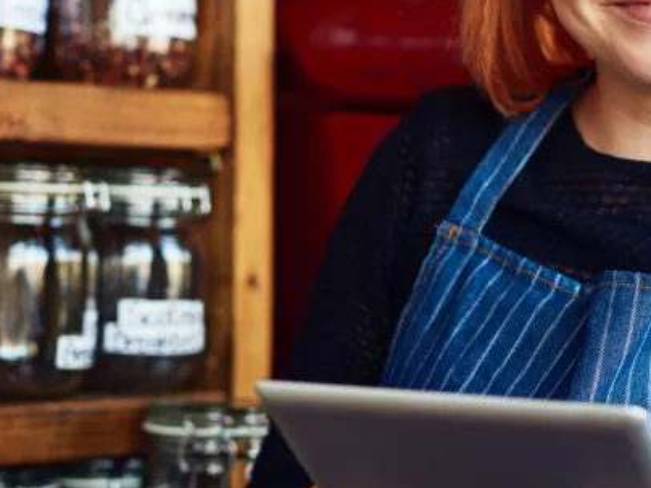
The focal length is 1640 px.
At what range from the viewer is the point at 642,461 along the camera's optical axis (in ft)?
2.77

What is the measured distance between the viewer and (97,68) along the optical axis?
1516mm

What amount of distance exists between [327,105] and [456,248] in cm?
53

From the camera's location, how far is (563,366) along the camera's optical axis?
120 cm

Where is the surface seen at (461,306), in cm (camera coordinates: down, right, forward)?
(5, 10, 123)

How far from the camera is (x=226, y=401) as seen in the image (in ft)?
5.04

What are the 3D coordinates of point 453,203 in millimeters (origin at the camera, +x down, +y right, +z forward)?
(-31, 100, 1274)

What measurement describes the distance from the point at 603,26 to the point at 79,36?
21.9 inches

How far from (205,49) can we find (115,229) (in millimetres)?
209

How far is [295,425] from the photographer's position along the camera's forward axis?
3.12ft

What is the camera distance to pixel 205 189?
1572 mm

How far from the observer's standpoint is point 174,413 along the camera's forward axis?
4.77ft

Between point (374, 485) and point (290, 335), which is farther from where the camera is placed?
point (290, 335)

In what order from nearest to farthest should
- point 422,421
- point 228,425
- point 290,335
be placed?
point 422,421 → point 228,425 → point 290,335

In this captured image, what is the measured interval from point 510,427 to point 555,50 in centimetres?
55

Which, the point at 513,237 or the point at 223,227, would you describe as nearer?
the point at 513,237

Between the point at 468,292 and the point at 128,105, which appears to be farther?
the point at 128,105

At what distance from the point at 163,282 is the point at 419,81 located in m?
0.33

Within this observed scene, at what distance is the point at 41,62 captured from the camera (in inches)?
62.1

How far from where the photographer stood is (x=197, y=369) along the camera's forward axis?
1.59m

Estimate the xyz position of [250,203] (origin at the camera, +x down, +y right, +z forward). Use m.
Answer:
(-0.04, -0.07, 1.59)

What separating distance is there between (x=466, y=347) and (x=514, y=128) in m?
0.19

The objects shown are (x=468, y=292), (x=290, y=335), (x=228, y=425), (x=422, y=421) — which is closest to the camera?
(x=422, y=421)
